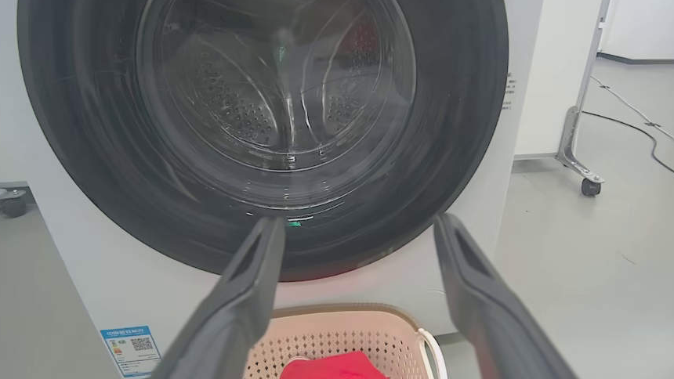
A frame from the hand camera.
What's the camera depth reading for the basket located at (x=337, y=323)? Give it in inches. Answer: 20.6
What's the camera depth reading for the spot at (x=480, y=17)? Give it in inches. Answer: 13.2
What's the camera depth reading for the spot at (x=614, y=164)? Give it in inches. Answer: 46.5
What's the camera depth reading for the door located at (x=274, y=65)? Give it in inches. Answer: 16.2
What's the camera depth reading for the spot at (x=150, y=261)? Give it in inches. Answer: 18.1
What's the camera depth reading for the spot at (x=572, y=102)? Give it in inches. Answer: 40.8
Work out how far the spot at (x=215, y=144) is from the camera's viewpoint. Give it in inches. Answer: 17.4
